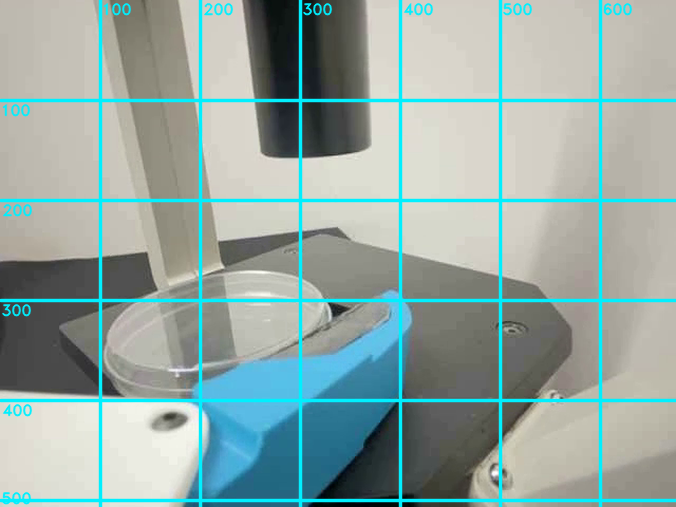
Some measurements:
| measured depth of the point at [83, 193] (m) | 0.86 |
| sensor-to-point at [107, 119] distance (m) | 0.82 |
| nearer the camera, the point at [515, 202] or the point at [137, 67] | point at [137, 67] |
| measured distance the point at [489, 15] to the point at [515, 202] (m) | 0.25 |
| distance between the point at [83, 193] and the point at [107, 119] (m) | 0.15 |
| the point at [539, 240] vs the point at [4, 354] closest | point at [4, 354] |
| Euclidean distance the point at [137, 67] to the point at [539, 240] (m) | 0.59 |
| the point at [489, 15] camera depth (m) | 0.59 |
